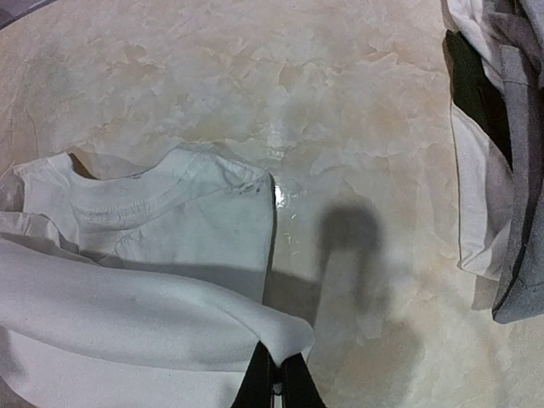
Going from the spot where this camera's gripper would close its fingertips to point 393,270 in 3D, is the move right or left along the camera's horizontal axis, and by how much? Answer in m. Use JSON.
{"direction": "right", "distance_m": 0.075}

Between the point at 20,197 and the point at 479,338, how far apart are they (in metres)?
0.400

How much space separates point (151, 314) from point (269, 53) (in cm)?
18.8

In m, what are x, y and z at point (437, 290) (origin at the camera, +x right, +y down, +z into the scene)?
(0.109, 0.058, 0.166)

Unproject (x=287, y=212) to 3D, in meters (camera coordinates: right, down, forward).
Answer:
(0.009, 0.006, 0.179)

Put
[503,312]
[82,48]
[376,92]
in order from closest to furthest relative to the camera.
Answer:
[503,312] < [376,92] < [82,48]

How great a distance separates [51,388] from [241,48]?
12.84 inches

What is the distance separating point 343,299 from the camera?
0.172 meters

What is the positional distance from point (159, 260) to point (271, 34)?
0.174 metres

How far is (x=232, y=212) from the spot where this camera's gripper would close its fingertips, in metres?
0.090

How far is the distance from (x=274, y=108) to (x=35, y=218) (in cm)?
21.4

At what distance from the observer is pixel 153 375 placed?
161 mm

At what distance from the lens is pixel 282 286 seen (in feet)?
0.581

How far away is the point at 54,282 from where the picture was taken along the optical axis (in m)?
0.164

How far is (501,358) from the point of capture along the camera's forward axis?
0.155 meters

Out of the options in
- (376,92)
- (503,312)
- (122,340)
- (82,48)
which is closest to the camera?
(503,312)

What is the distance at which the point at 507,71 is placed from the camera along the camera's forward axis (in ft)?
0.378

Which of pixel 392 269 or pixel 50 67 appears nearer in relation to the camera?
pixel 392 269

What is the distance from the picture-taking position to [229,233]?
0.168 m

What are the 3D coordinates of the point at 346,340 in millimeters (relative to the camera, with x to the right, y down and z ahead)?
(47, 90, 171)

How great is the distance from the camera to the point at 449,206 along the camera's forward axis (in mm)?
168

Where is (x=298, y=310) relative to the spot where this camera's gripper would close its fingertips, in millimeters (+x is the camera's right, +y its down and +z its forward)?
(15, 16, 82)

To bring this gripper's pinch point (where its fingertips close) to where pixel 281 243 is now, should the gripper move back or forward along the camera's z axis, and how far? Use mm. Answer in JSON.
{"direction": "forward", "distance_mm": 85}

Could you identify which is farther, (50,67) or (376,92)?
(50,67)

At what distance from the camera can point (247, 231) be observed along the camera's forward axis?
0.168m

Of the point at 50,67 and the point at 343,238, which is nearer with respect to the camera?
the point at 343,238

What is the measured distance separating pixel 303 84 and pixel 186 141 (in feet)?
0.289
